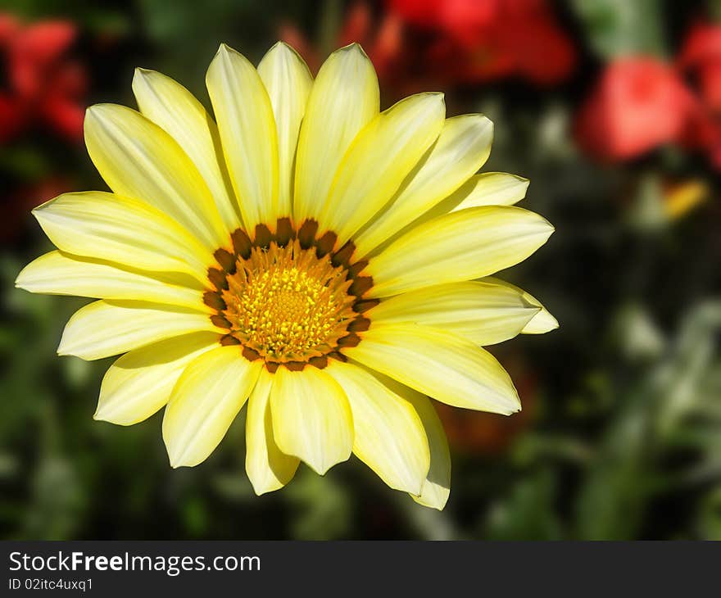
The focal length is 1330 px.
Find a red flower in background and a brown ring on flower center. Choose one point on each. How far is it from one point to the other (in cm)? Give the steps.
Red flower in background: at (634, 109), depth ~ 29.4 cm
Brown ring on flower center: at (288, 295), depth ~ 21.7 cm
Difference in the image plane ~ 8.3 cm
Depth difference = 29.4 - 21.7 = 7.7 cm
Distance = sqrt(difference in the image plane**2 + depth difference**2) = sqrt(8.3**2 + 7.7**2) = 11.3 cm
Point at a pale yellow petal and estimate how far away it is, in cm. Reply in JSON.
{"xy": [106, 282], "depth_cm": 18.5}
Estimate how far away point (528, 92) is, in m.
0.336
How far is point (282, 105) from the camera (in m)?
0.199
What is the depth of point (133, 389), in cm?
18.2
